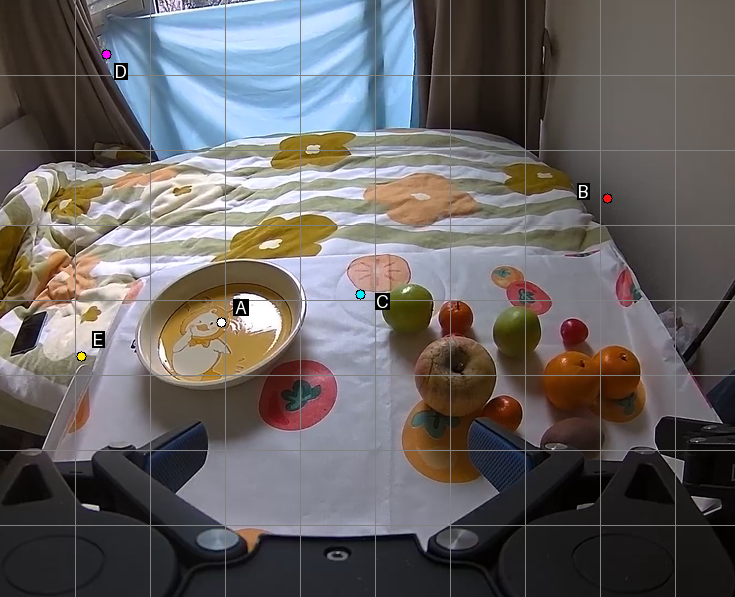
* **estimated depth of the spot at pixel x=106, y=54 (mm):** 1243
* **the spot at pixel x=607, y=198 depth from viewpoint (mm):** 1098
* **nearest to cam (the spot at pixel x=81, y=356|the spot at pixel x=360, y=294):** spot at pixel x=360, y=294
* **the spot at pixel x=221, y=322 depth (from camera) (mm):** 454
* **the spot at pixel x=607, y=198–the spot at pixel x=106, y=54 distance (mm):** 2001
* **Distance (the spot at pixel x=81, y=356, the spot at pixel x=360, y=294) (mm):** 576
